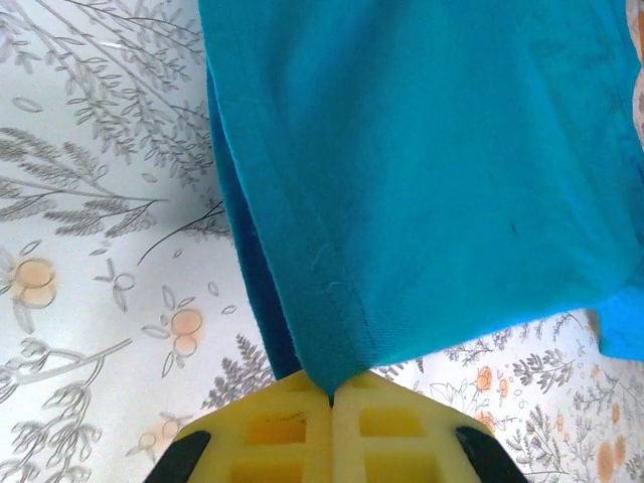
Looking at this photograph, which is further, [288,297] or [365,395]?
[288,297]

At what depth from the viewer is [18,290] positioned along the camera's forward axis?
0.444 feet

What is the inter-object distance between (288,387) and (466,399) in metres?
0.235

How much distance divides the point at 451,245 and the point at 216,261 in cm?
15.3

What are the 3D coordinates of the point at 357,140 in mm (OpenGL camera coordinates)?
(18, 58, -222)

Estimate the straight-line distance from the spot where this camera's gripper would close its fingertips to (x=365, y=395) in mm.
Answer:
21

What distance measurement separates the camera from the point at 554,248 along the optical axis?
328 mm

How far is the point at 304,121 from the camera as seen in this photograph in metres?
0.202

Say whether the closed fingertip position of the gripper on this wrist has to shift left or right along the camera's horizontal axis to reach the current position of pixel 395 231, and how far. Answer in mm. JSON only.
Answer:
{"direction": "right", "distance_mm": 39}

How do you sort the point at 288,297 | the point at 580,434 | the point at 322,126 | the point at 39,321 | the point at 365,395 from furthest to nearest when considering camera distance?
the point at 580,434 → the point at 322,126 → the point at 39,321 → the point at 288,297 → the point at 365,395

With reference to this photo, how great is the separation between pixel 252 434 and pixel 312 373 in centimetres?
1.8

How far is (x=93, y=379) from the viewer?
0.478ft

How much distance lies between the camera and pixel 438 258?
0.246 m

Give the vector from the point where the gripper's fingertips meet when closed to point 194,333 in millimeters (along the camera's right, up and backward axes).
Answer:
(-58, -5, -76)

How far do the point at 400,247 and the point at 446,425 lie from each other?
6.69 inches

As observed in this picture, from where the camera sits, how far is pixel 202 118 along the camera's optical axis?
18.0cm

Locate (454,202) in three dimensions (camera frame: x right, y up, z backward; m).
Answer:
(0.087, 0.027, -0.264)

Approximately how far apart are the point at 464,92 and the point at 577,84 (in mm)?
209

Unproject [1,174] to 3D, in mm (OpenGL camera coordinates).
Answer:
(-113, 24, -135)

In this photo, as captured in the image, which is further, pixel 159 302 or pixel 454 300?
pixel 454 300

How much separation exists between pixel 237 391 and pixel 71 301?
0.079 meters

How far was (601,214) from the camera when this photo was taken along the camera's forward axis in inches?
15.21

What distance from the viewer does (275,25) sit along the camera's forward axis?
0.192 metres

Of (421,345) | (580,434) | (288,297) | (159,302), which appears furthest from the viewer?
(580,434)

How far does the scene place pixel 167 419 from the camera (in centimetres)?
16.0

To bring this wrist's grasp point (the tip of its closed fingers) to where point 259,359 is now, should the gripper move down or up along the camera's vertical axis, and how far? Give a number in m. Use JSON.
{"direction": "down", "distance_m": 0.021}

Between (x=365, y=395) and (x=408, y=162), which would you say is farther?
(x=408, y=162)
